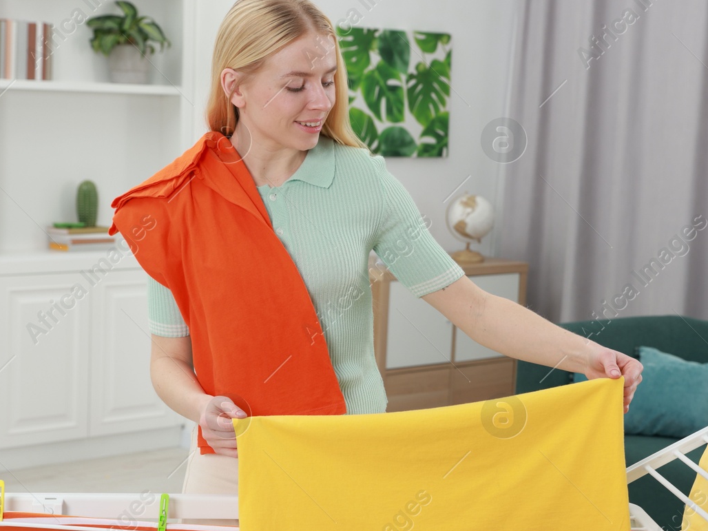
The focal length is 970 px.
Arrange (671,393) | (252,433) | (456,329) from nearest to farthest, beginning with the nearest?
1. (252,433)
2. (671,393)
3. (456,329)

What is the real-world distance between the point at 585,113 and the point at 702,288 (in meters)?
0.89

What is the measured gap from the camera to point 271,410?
1.57 meters

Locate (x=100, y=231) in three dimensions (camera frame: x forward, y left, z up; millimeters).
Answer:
(3943, 1024, 139)

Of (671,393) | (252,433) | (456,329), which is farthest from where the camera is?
(456,329)

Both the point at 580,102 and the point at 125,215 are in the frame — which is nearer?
the point at 125,215

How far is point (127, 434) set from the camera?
4.05 meters

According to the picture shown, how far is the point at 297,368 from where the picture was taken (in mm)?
1543

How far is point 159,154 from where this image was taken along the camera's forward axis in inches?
169

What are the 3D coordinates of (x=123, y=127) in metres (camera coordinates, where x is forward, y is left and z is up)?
(4.21, 0.99, 0.59)

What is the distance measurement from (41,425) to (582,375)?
6.85 ft

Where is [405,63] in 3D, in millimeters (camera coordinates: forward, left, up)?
(4174, -223, 866)

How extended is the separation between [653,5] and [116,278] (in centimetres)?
236

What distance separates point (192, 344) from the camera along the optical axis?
1.60 m

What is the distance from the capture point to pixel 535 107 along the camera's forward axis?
4.30 meters

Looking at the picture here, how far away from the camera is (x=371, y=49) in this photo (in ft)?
13.3

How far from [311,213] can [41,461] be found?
2.69 metres

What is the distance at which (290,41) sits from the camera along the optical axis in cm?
151

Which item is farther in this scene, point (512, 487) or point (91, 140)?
point (91, 140)

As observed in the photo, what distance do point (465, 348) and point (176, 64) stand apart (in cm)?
170

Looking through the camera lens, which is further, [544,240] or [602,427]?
[544,240]

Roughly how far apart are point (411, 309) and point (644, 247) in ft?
3.13

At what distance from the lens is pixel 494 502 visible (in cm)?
143
